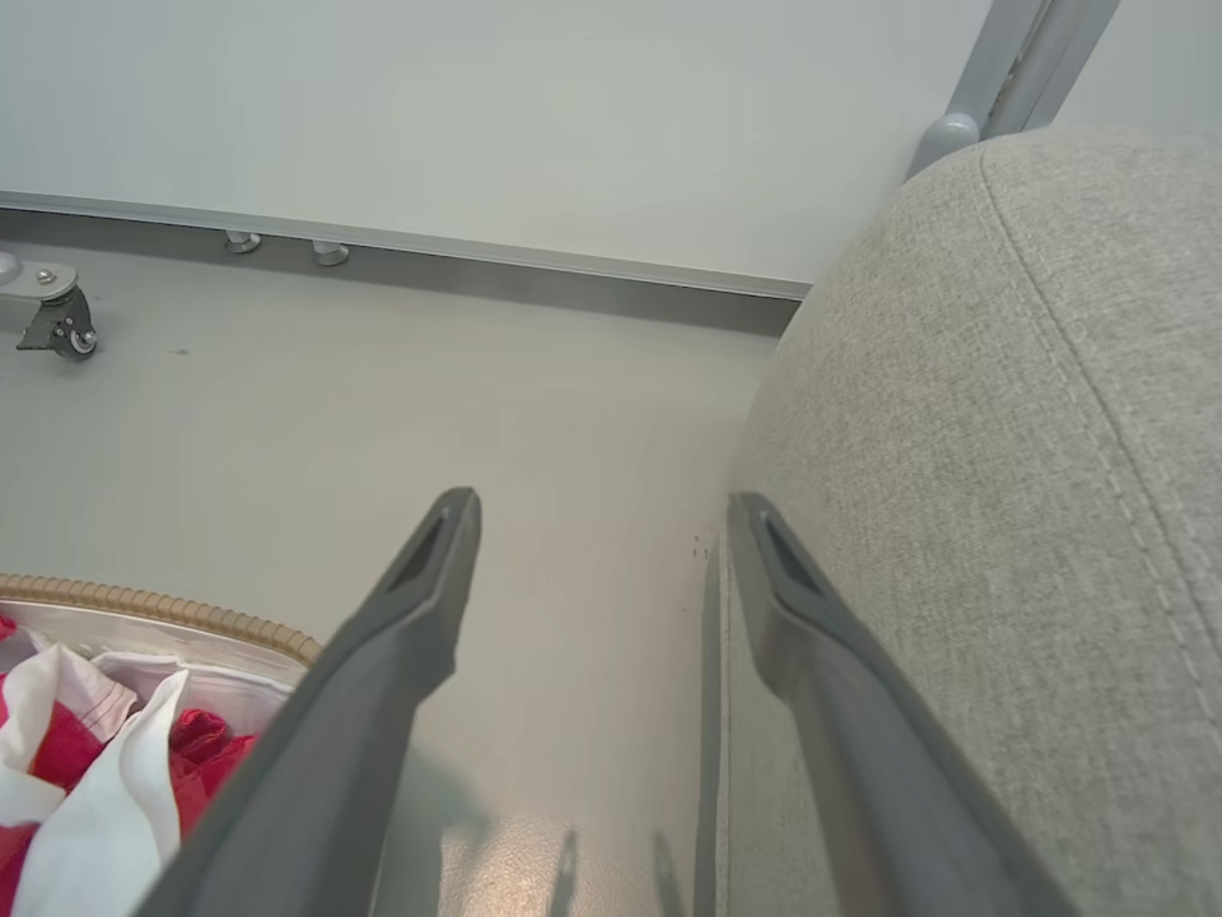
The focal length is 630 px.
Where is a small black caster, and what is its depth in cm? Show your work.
Pixel: (63, 333)
Edges: (55, 352), (69, 291)
Size in pixels = sqrt((69 - 55)^2 + (352 - 291)^2) = 63 px
True size: about 5.7 cm
Depth = focal length * true size / size in pixels = 630 * 5.7 / 63 = 57.0 cm
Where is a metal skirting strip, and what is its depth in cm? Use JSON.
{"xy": [623, 269], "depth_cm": 59.0}
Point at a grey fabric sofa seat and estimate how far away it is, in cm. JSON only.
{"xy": [1069, 447], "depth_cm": 13.9}
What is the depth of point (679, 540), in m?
0.487
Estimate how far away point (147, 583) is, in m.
0.452
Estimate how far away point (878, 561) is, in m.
0.169
